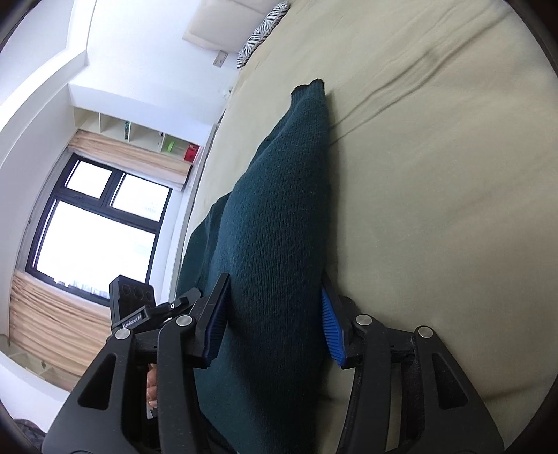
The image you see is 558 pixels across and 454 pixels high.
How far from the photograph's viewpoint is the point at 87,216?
2099 millimetres

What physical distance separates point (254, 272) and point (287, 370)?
5.6cm

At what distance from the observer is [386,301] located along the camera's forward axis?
92 millimetres

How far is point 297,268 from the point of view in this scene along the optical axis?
11.3cm

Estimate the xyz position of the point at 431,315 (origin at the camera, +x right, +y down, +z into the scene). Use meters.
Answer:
(0.066, 0.035, 0.071)

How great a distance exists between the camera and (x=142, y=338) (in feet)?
0.23

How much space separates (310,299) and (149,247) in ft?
9.44

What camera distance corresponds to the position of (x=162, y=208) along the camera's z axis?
2.68 metres

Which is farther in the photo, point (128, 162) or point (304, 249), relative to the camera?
point (128, 162)

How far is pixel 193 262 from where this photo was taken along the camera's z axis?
32.6 cm

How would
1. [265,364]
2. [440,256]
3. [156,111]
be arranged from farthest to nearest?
[156,111], [265,364], [440,256]

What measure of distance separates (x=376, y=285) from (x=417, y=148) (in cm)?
7.5

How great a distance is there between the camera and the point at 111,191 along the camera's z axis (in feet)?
7.64

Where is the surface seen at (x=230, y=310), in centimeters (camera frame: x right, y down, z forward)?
(-2.5, 4.2, 11.4)

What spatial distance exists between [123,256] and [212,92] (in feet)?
7.17

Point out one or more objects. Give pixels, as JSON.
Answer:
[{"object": "window", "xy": [93, 223]}]

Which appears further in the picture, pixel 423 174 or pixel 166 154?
pixel 166 154

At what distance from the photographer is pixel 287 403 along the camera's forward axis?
9.5cm
